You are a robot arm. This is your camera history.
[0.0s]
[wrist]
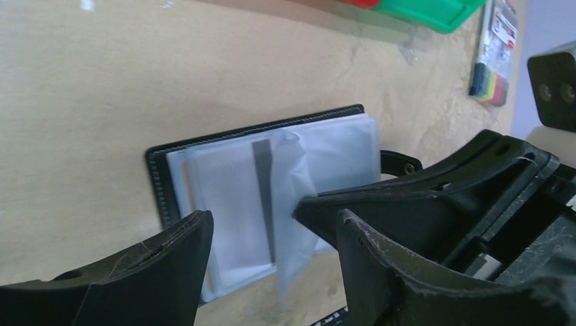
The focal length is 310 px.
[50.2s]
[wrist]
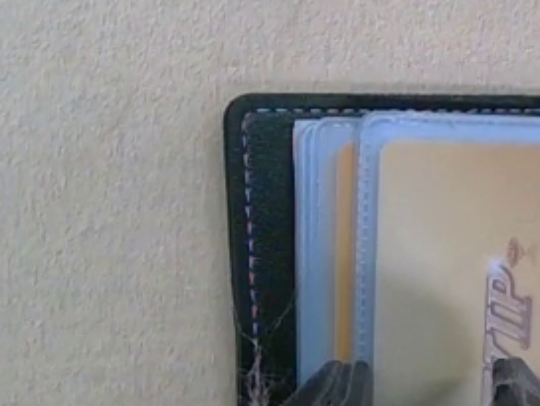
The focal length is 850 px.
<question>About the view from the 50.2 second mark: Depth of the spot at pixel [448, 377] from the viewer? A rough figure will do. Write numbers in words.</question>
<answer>one hundred fifty-five millimetres</answer>
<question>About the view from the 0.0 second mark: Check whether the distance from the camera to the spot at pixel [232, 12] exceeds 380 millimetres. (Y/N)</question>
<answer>N</answer>
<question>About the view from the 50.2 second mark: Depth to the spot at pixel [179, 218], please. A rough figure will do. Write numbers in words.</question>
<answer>one hundred fifty-seven millimetres</answer>
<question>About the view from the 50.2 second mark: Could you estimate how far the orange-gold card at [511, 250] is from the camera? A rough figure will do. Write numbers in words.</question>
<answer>one hundred fifty-four millimetres</answer>
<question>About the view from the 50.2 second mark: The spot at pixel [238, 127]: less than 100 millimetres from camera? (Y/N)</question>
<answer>N</answer>
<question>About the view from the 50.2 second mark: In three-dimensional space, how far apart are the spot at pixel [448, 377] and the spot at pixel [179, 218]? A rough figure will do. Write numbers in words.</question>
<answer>fifty-six millimetres</answer>
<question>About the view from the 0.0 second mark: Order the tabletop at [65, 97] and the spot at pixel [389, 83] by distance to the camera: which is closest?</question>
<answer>the tabletop at [65, 97]</answer>
